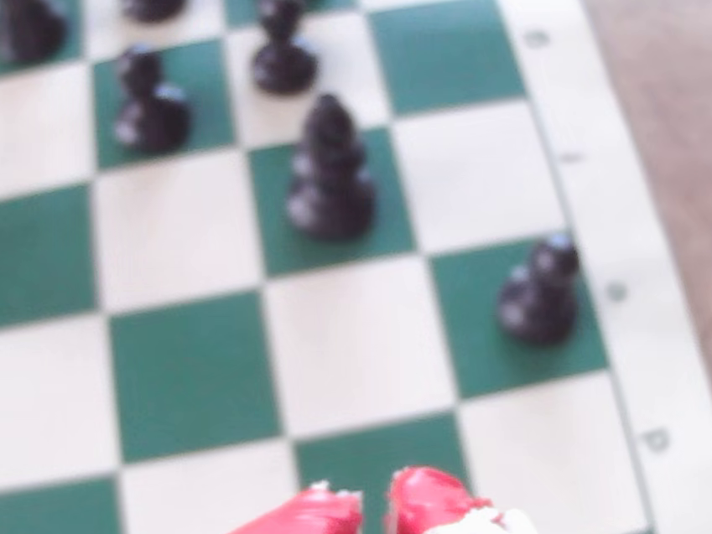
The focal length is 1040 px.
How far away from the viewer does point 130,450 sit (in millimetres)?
221

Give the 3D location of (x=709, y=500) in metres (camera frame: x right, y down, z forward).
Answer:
(0.080, 0.051, 0.214)

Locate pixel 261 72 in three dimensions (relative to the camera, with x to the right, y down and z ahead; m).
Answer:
(-0.024, -0.050, 0.259)

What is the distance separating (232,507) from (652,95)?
15.3 centimetres

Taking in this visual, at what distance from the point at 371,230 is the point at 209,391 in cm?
5.4

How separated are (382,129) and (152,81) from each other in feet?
0.193

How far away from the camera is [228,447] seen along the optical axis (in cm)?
22.2

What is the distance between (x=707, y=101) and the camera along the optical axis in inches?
10.45

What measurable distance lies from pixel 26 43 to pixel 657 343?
0.180 meters

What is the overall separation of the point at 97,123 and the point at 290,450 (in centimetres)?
10.1

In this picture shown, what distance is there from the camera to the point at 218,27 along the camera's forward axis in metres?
0.274

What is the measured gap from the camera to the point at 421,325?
0.770 ft

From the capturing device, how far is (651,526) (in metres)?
0.212

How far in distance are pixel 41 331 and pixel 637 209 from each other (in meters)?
0.147

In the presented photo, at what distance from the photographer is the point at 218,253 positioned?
243 millimetres

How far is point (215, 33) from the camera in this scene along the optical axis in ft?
0.896

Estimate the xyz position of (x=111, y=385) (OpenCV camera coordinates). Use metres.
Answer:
(-0.055, 0.027, 0.228)

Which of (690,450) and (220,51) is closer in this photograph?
(690,450)

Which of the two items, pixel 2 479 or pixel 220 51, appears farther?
pixel 220 51

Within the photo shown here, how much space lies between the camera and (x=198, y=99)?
0.864 ft
